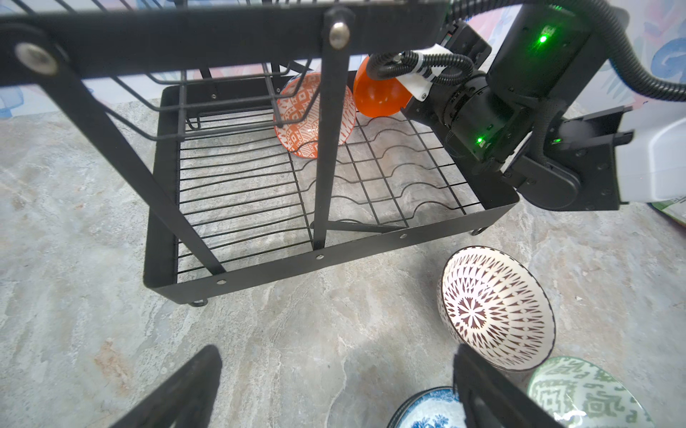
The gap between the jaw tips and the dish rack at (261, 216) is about 0.259m.
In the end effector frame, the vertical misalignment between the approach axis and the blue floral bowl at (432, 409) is 0.129m down.
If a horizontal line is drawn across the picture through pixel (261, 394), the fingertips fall above it.
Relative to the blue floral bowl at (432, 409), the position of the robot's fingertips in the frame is higher.
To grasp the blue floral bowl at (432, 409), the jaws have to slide right.
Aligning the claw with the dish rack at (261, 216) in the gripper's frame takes 0.100m left and 0.055m down.
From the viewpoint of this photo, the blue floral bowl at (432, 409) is 0.195m away.
